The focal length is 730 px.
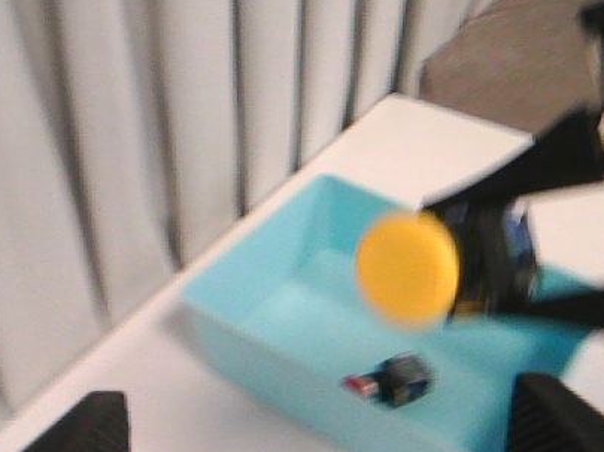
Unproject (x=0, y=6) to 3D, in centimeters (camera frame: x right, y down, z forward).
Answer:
(-19.3, -14.0, 48.8)

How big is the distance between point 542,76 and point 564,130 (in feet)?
3.49

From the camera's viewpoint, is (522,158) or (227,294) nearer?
(522,158)

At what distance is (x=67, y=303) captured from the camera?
2.190 feet

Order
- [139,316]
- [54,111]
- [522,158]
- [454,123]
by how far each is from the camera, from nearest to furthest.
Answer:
[522,158] → [54,111] → [139,316] → [454,123]

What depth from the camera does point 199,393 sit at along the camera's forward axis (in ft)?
2.27

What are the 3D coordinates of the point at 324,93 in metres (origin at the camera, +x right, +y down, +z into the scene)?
(0.029, -0.171, 0.948)

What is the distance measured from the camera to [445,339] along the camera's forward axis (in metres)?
0.73

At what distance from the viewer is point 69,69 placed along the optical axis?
575 millimetres

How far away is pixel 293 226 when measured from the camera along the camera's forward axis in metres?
0.75

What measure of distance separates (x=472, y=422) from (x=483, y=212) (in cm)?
45.1

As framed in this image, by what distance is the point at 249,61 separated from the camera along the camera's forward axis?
2.562 ft

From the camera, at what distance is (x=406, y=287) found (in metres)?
0.23

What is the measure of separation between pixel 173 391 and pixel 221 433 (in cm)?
6.7

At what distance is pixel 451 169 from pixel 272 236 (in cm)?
34.2

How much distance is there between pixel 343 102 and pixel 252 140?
8.96 inches

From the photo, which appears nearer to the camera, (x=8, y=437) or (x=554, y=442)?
(x=554, y=442)

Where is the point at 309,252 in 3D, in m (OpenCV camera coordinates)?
(0.008, 0.030, 0.810)

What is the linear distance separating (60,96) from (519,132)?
0.72 m

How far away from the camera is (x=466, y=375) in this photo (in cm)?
69.9

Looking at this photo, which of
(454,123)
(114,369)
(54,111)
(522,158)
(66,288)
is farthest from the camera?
(454,123)

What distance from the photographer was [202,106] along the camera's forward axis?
0.72m
